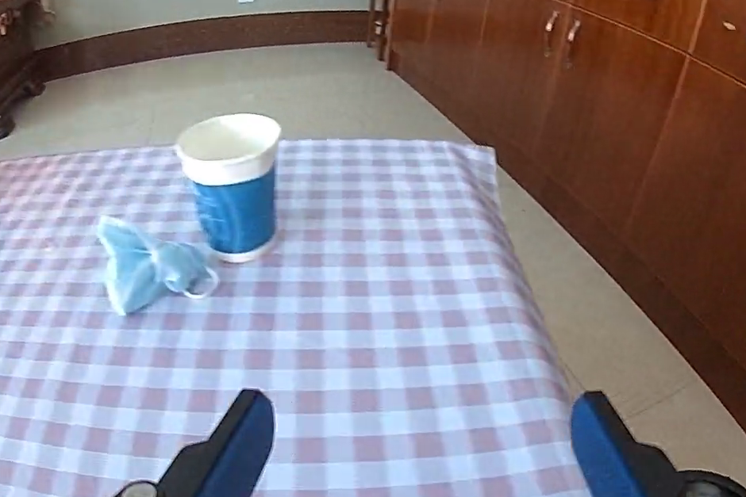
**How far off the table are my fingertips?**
4.1 inches.

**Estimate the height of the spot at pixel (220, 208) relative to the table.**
1.9 inches.

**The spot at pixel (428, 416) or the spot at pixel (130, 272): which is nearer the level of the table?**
The spot at pixel (428, 416).

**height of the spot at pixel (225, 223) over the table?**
1.4 inches.

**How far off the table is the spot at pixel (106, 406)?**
0.0 inches.

